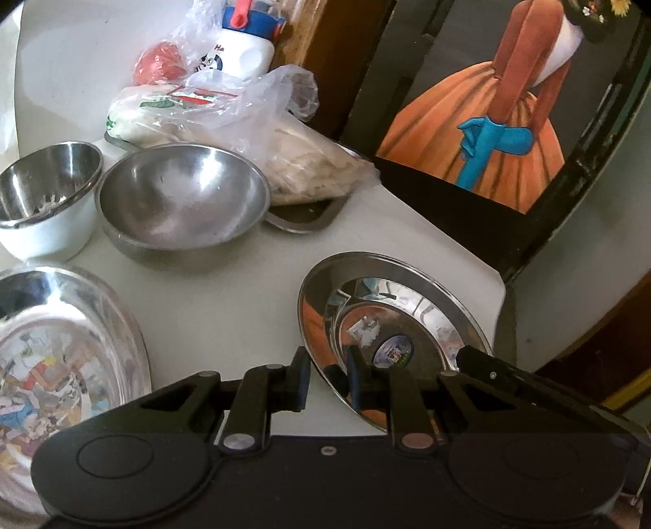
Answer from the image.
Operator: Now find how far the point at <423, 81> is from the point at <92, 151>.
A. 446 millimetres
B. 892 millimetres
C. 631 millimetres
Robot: C
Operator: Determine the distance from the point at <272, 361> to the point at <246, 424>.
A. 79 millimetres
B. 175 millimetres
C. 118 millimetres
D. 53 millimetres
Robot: C
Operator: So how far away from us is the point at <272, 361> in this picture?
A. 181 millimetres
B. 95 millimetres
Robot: A
